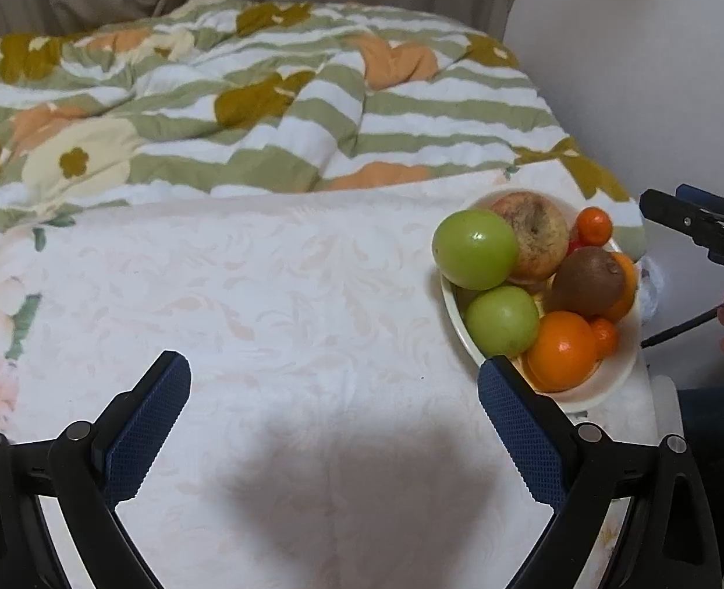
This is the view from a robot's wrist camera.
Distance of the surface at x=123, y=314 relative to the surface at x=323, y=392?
0.167 meters.
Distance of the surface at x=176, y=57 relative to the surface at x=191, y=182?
0.483 meters.
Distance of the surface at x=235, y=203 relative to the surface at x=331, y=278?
0.116 meters.
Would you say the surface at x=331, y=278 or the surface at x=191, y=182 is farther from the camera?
The surface at x=191, y=182.
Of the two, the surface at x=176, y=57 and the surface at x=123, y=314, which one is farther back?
The surface at x=176, y=57.
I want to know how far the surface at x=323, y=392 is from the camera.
0.235 meters.
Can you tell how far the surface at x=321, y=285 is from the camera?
0.268 meters.
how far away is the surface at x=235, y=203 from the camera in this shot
0.299 meters.
